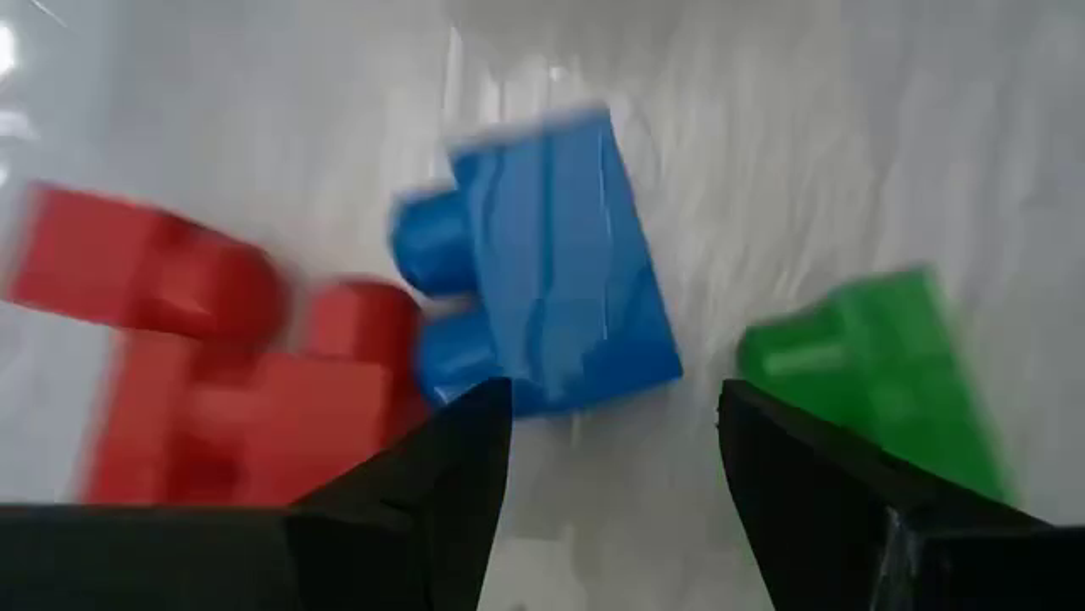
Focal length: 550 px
In a copy of this image mirrored top-to-bottom, is the green block at (882, 374) to the left or right of the blue block at (543, 270)? -> Right
Which side of the blue block at (543, 270) needs a block so the green block at (882, 374) can't slide sideways into it, left or right, from the camera's view? -> Right
